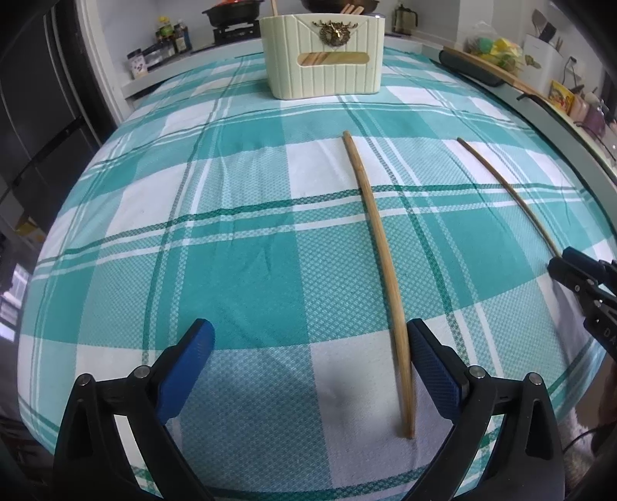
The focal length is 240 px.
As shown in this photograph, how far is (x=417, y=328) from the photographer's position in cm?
9.7

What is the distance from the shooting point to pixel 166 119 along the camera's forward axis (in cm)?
28.7

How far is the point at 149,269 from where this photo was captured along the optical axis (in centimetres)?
13.8

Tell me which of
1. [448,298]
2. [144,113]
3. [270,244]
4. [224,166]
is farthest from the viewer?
[144,113]

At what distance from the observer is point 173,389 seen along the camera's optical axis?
0.066m

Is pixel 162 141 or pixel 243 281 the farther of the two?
pixel 162 141

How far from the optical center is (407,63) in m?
0.433

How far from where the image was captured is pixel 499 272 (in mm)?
121

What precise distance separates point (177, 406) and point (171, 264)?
97 millimetres

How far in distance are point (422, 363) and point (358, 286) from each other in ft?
0.174

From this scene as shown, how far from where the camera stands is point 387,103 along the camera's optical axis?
0.259 metres

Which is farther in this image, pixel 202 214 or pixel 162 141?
pixel 162 141

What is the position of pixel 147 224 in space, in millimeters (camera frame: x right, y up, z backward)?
(-129, 25, -162)

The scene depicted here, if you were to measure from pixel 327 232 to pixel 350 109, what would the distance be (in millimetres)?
193

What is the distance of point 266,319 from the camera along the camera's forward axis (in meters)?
0.117

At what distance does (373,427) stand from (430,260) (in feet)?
0.323

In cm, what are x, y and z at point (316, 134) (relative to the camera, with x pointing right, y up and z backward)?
(0.9, 11.7, -21.0)
